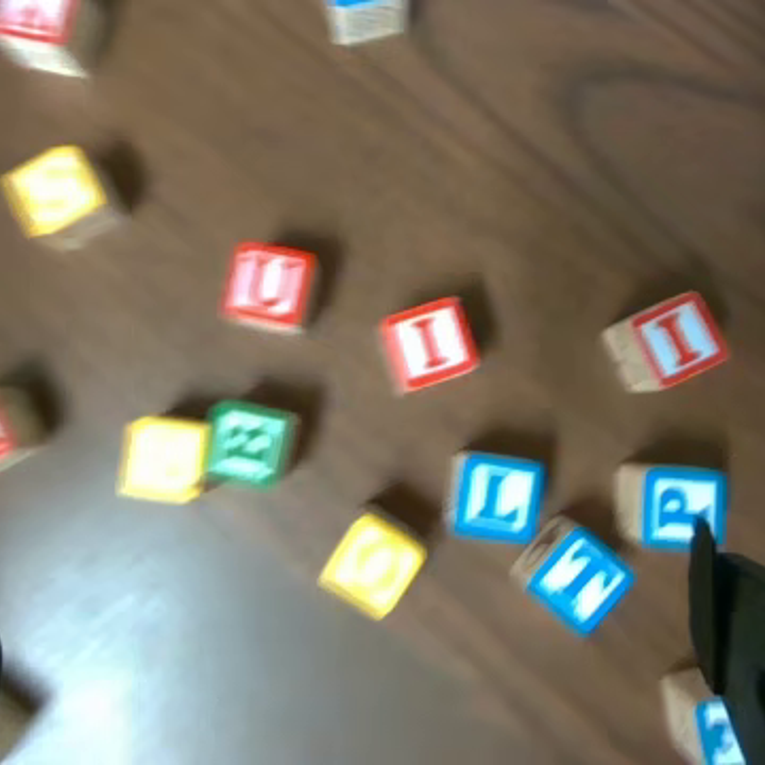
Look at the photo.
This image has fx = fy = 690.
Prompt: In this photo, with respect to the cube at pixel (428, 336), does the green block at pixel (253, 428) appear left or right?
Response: left

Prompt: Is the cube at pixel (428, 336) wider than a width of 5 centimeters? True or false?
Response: false

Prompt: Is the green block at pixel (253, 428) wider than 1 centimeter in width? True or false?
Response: true

